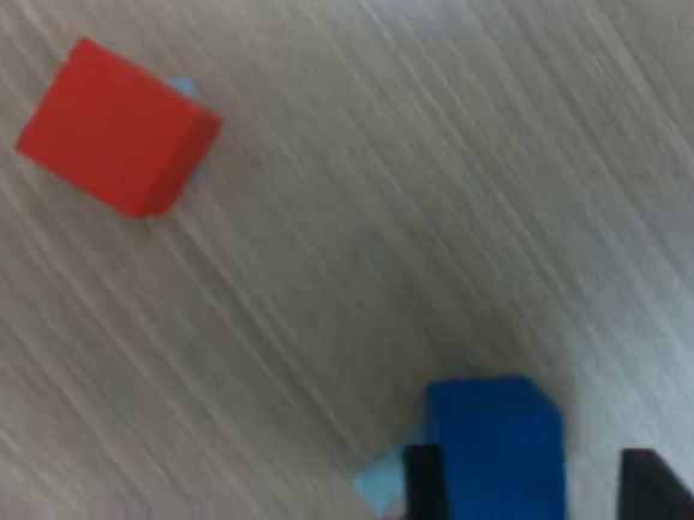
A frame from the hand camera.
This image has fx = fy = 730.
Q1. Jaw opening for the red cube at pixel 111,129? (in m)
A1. Approx. 0.031 metres.

